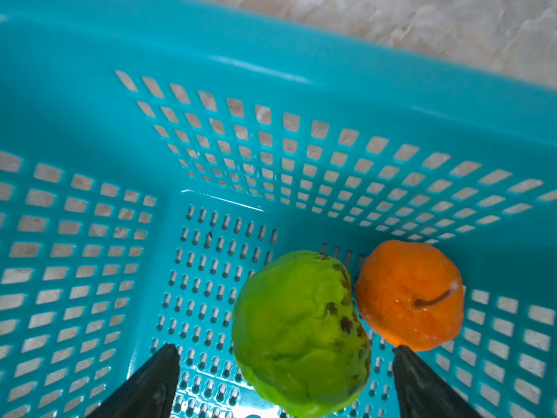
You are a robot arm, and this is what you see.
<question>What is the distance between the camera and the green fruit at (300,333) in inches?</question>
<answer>3.6</answer>
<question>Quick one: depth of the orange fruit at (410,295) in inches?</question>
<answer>4.5</answer>
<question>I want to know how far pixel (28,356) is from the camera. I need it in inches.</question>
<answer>4.3</answer>
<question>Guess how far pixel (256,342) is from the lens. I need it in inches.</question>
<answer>4.0</answer>
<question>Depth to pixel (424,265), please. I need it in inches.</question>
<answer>4.7</answer>
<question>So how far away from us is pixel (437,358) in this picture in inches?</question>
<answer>5.5</answer>
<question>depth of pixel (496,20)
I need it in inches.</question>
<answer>6.9</answer>
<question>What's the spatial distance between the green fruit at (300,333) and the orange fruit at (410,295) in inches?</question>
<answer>2.5</answer>
